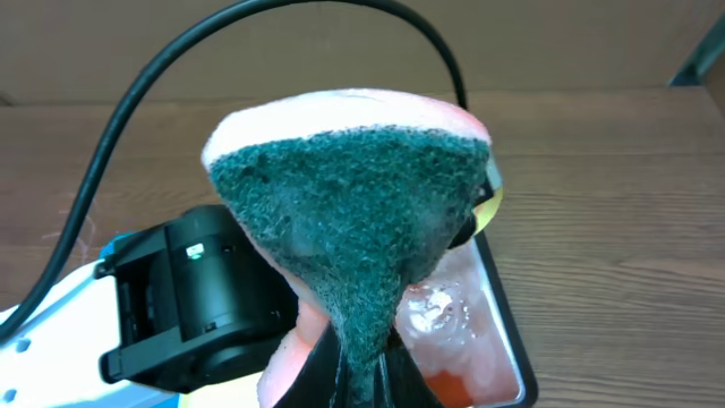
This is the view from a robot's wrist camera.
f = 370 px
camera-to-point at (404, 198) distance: 72 millimeters
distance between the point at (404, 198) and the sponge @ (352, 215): 11 millimeters
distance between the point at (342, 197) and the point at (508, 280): 542 millimeters
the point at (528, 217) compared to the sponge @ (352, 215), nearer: The sponge @ (352, 215)
